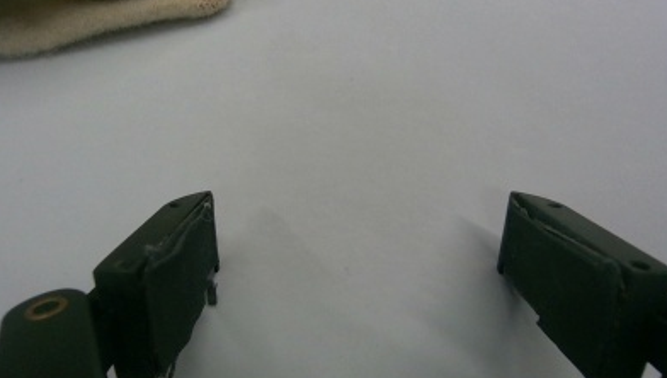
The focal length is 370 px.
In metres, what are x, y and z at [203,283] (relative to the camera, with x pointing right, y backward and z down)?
(-0.032, -0.090, 0.023)

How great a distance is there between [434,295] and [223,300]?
0.07 metres

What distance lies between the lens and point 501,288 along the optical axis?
11.0cm

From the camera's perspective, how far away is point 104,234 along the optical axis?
4.74 inches

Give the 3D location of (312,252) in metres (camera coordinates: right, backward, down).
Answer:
(-0.007, -0.129, 0.022)

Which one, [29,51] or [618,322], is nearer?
[618,322]

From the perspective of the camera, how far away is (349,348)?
115 millimetres

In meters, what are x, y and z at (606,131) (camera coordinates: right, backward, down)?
(0.113, -0.153, -0.023)

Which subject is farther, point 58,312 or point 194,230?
point 194,230

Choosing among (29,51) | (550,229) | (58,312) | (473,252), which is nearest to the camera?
(58,312)

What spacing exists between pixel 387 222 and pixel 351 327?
0.04 m

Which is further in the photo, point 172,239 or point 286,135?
point 286,135

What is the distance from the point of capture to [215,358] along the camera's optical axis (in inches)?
4.25

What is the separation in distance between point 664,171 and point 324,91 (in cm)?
13.9

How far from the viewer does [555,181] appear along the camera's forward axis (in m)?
0.14

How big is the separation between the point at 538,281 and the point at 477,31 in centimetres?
13.7

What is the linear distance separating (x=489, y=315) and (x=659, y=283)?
5.8 centimetres

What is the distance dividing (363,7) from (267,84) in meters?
0.07

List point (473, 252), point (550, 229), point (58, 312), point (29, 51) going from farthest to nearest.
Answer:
point (29, 51) → point (473, 252) → point (550, 229) → point (58, 312)

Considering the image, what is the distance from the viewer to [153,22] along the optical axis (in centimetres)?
18.0

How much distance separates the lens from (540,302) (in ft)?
0.28

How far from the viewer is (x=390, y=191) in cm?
14.0

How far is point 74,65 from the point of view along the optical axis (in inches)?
6.57
